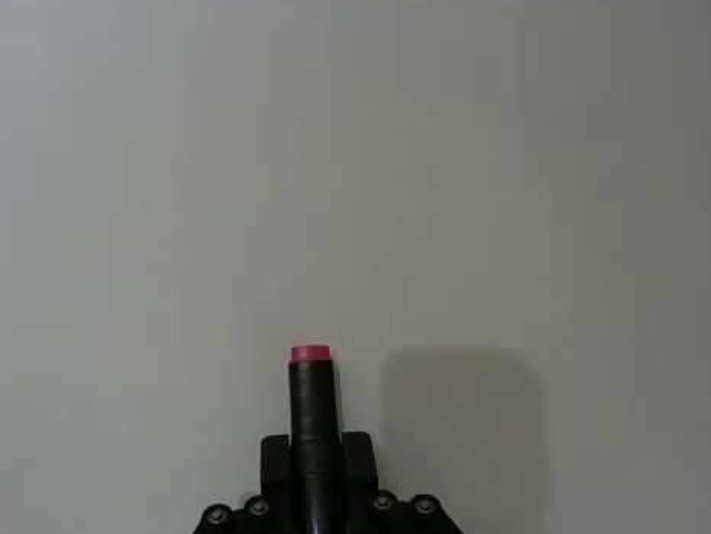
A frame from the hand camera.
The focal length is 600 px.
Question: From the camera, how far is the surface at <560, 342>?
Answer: around 0.207m

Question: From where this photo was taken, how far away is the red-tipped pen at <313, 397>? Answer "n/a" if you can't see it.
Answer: around 0.155m

